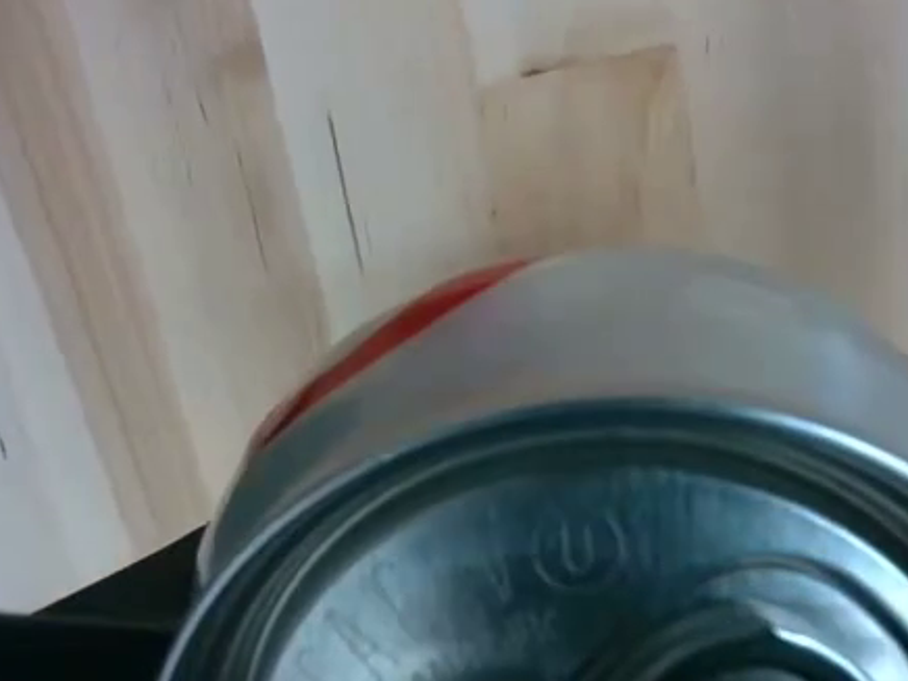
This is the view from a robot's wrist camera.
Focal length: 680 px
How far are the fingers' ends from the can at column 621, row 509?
That's about 5.8 cm.
